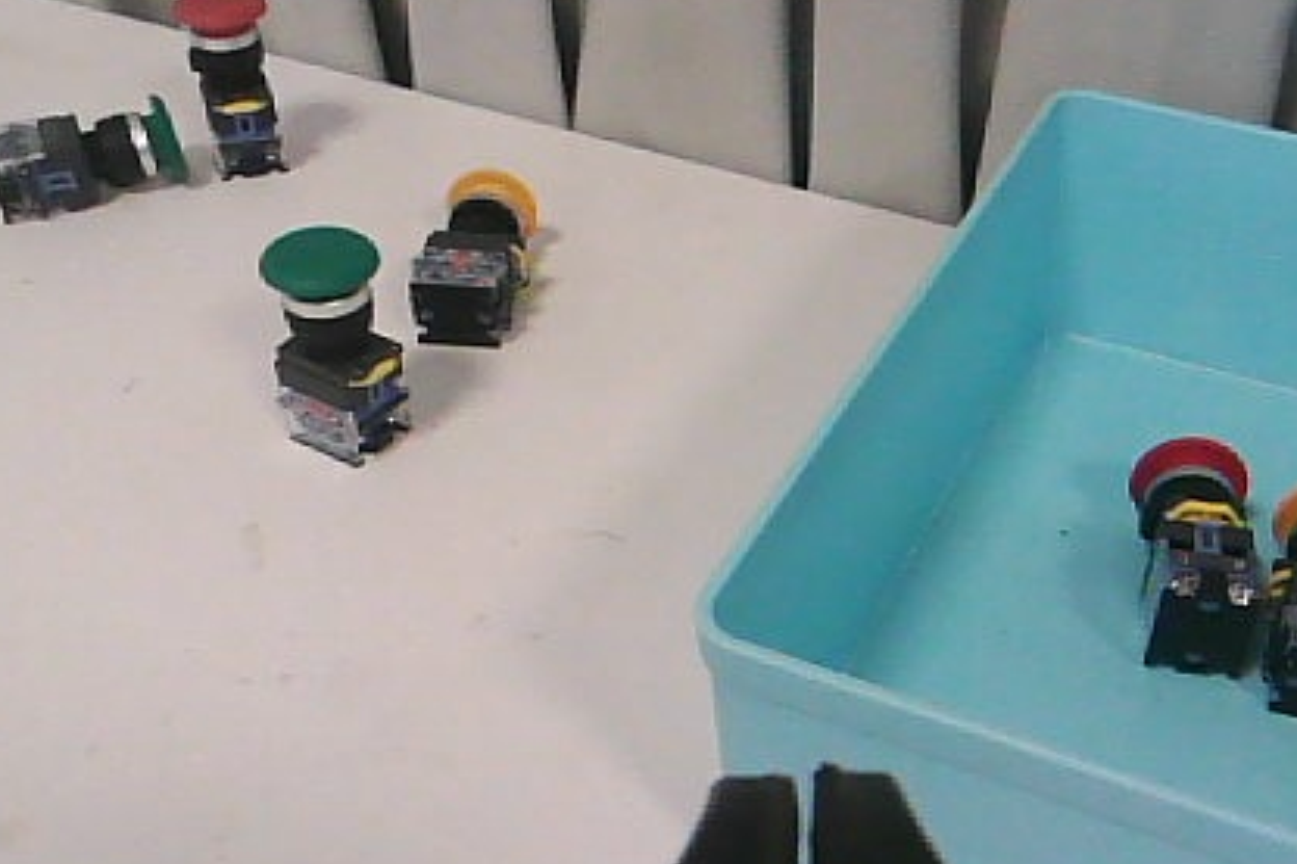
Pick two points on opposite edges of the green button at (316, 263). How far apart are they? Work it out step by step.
True size ≈ 3.8 cm
Endpoints: (260, 263), (378, 263)
Size in the image = 378 - 260 = 118 px
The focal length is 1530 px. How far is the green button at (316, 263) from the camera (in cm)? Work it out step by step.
Depth = focal length × true size / size in the image = 1530 × 3.8 / 118 = 49.3 cm
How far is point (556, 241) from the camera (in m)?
0.666
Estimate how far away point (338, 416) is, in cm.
53.8
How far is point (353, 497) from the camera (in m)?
0.535
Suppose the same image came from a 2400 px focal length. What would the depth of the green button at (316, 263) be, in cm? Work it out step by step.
Depth = focal length × true size / size in the image = 2400 × 3.8 / 118 = 77.3 cm
